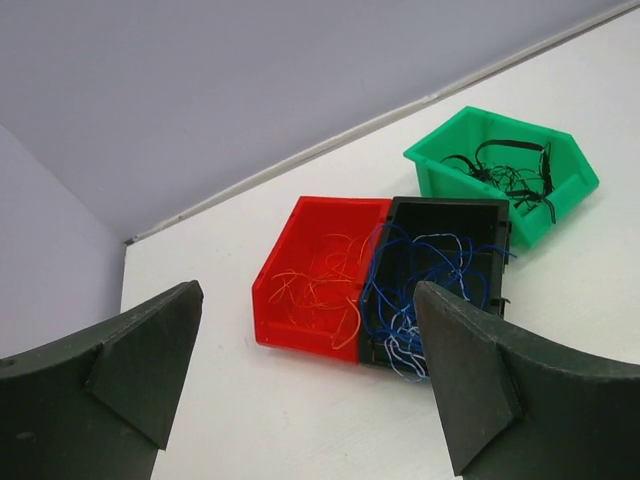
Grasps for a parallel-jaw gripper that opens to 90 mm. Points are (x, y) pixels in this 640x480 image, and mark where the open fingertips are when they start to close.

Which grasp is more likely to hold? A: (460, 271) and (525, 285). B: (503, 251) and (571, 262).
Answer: A

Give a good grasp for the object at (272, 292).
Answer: [[454, 294], [529, 303]]

